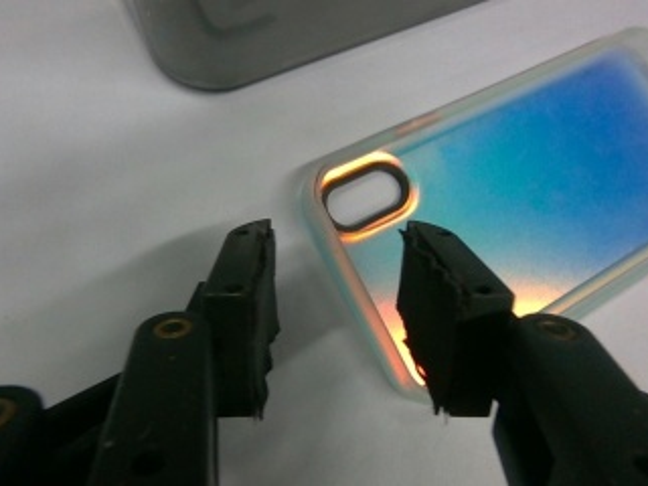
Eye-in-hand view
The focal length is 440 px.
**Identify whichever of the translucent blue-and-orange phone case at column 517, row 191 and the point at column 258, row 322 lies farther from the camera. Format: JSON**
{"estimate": "translucent blue-and-orange phone case at column 517, row 191"}

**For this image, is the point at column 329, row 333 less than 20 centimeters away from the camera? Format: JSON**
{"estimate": true}

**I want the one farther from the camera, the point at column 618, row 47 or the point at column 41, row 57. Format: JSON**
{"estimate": "point at column 618, row 47"}

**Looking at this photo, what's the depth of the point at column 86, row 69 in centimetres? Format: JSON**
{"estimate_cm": 12.8}

